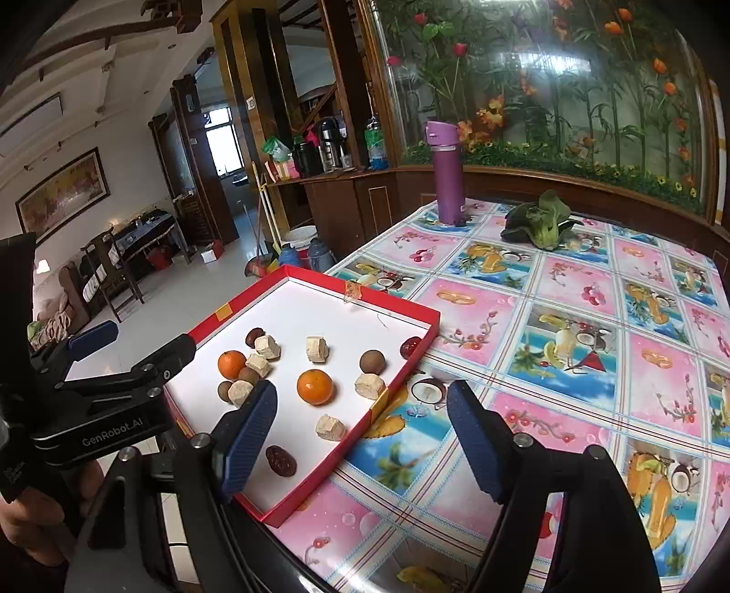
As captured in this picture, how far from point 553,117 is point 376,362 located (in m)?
1.366

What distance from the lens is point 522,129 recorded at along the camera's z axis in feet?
3.138

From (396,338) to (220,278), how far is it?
2.571 m

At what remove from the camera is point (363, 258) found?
0.469m

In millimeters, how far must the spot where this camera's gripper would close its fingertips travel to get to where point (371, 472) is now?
110

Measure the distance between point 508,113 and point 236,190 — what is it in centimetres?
399.1

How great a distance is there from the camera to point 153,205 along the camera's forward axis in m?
3.472

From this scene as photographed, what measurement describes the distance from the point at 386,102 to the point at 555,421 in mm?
1568

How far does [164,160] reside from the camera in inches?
129.75

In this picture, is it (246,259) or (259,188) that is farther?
(246,259)

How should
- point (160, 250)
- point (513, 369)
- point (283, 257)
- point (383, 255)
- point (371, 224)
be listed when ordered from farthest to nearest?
1. point (160, 250)
2. point (283, 257)
3. point (371, 224)
4. point (383, 255)
5. point (513, 369)

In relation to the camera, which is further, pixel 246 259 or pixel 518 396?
pixel 246 259

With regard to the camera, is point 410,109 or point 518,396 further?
point 410,109

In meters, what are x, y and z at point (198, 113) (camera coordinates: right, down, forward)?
(-2.053, -2.458, 2.445)

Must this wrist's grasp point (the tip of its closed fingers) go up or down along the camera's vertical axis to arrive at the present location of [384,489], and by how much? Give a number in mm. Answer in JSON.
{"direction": "down", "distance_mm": 98}

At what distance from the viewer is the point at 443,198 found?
1.755 ft

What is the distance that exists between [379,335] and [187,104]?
3899 millimetres

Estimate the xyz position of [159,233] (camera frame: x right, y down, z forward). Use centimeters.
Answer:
(-252.3, -93.8, 273.8)

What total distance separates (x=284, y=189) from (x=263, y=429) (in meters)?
2.189

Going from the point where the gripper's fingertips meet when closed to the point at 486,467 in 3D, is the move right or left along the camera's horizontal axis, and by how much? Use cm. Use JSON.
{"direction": "right", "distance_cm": 3.8}

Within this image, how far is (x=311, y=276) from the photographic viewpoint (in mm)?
399

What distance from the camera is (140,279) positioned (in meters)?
3.058

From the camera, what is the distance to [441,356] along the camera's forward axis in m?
0.278

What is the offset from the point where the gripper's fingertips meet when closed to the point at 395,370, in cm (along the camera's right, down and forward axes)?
(3.2, 2.4, 14.1)

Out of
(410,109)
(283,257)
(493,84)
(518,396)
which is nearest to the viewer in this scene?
(518,396)

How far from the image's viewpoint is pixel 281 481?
188mm

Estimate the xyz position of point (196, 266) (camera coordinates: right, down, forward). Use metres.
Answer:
(-1.969, -0.508, 2.917)
